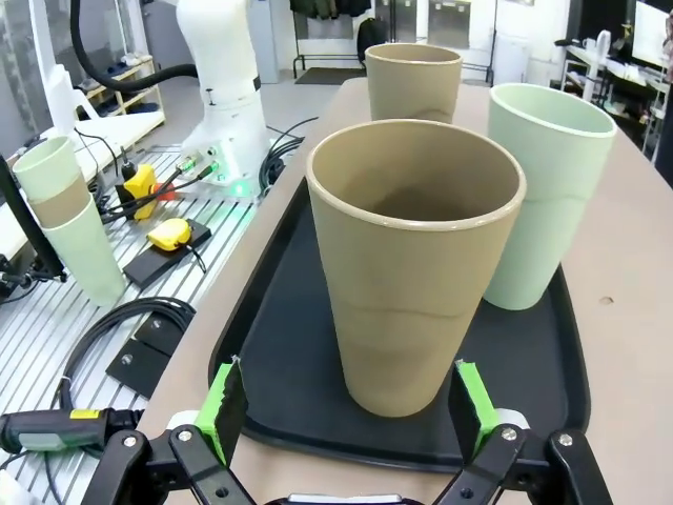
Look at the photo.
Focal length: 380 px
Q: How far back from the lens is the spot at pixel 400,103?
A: about 29.3 centimetres
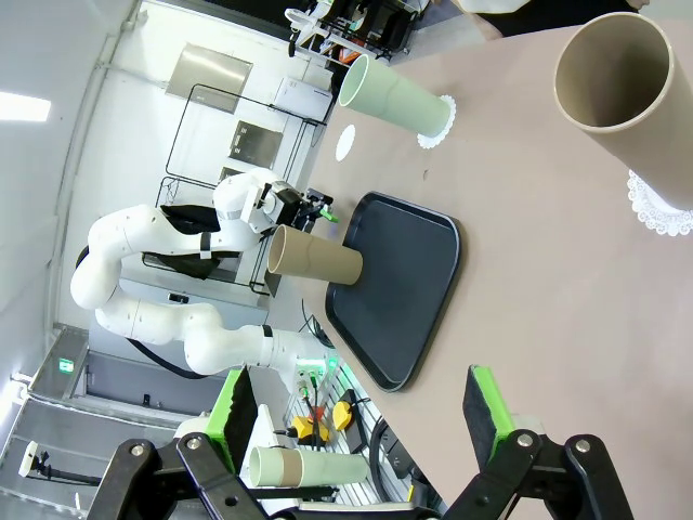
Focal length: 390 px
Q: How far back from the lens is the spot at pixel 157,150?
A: about 373.0 centimetres
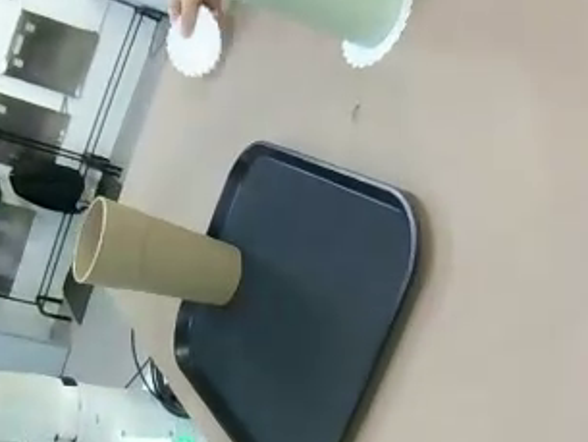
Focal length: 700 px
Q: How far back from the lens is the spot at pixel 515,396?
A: about 39.6 centimetres
